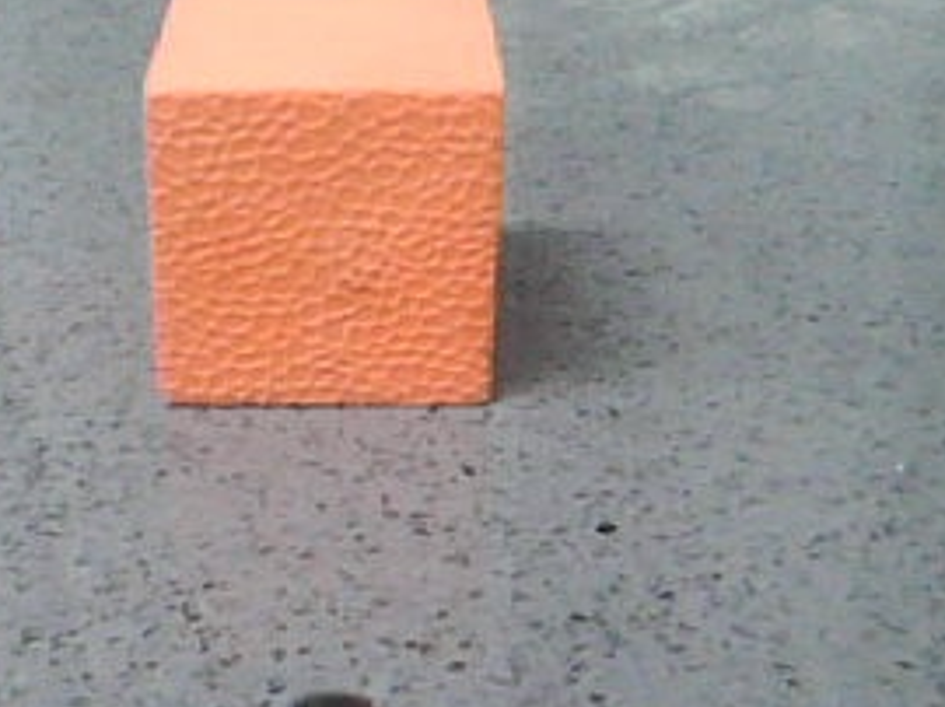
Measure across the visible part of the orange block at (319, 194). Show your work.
Actual span ~ 5.9 cm
Endpoints: (152, 194), (502, 194)
Span in the image = 502 - 152 = 350 px
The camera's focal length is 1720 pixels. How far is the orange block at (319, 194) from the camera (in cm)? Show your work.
Depth = focal length * actual span / span in the image = 1720 * 5.9 / 350 = 29.0 cm
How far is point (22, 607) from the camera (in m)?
0.261
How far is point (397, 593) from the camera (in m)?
0.262
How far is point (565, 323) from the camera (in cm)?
34.0
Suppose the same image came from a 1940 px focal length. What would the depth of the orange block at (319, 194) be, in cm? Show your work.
Depth = focal length * actual span / span in the image = 1940 * 5.9 / 350 = 32.7 cm
